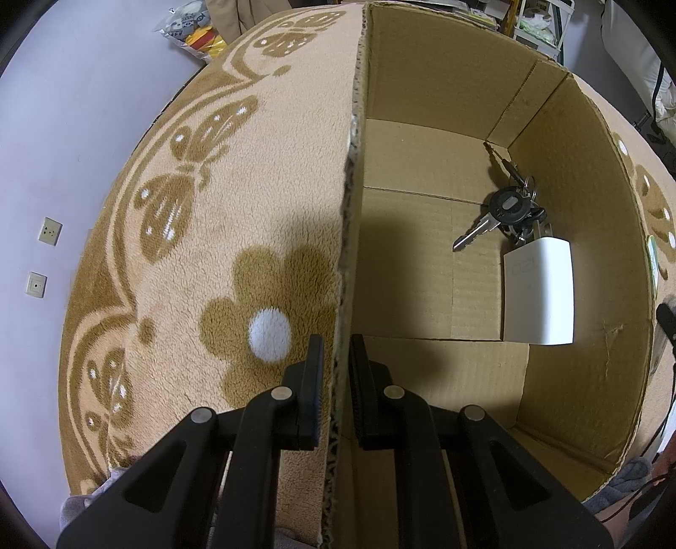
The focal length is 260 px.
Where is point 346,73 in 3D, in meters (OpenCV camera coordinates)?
(0.012, -0.212, 0.213)

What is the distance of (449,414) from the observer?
71 mm

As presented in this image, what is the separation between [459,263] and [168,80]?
0.86 meters

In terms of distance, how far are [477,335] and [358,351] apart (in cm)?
10.1

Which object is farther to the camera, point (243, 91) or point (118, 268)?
point (243, 91)

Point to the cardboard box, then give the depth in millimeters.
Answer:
(444, 76), 125 millimeters

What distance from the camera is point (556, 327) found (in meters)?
0.10

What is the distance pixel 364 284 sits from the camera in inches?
6.44

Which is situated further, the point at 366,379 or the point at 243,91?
the point at 243,91

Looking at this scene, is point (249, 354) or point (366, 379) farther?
point (249, 354)

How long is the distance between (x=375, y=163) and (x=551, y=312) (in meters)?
0.15

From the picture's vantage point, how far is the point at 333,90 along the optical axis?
0.21 m

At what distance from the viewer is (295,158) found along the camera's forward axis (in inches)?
7.65

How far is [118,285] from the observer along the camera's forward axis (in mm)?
205

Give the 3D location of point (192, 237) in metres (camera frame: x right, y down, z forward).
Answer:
(-0.118, -0.032, 0.192)

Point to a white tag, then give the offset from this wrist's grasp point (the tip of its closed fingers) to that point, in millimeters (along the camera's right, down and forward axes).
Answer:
(539, 292), offset (118, -25, -15)

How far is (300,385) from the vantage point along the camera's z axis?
0.08 m

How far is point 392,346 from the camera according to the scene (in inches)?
6.12

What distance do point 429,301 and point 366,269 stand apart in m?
0.05
